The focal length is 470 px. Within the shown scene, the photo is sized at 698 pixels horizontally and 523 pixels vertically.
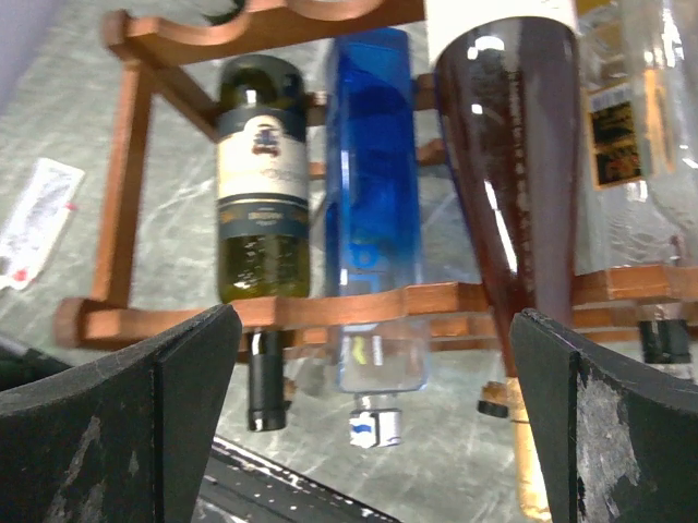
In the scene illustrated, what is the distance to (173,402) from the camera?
0.11m

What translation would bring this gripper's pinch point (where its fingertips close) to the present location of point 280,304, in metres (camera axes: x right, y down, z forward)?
(-0.044, 0.005, 0.107)

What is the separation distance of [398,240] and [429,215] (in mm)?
207

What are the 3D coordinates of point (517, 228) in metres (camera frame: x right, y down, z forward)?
(0.076, -0.015, 0.208)

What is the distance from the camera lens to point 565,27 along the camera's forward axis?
20.8cm

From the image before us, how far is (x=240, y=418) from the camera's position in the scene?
522 millimetres

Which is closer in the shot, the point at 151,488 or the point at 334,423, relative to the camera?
the point at 151,488

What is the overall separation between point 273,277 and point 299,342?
57 millimetres

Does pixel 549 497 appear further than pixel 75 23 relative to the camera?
No

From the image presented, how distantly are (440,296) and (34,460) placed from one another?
18.2 cm

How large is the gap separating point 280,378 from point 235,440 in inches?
7.58

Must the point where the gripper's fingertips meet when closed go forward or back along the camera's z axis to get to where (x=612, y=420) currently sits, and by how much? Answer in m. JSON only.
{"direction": "back", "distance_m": 0.072}

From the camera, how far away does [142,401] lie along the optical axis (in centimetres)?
9.8

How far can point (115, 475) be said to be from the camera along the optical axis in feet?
0.29

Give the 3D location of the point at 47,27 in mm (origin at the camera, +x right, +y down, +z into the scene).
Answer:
(-470, -366, 777)

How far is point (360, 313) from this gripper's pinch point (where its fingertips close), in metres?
0.11

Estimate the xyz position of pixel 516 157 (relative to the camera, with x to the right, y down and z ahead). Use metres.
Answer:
(0.076, -0.047, 0.208)

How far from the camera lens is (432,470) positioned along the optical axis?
0.45 meters

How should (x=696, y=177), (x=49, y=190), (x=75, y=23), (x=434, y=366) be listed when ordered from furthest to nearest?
(x=75, y=23) → (x=49, y=190) → (x=434, y=366) → (x=696, y=177)

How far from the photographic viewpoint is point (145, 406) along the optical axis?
0.10 m

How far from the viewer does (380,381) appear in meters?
0.30

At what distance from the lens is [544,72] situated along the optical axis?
204mm

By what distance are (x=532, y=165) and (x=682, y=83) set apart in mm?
83

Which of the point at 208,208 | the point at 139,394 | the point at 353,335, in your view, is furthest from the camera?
the point at 208,208

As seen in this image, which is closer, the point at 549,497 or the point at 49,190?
the point at 549,497

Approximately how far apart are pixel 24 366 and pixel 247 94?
44.7 cm

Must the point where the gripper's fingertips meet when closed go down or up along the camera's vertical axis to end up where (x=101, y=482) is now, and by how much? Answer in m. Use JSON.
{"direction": "down", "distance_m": 0.020}
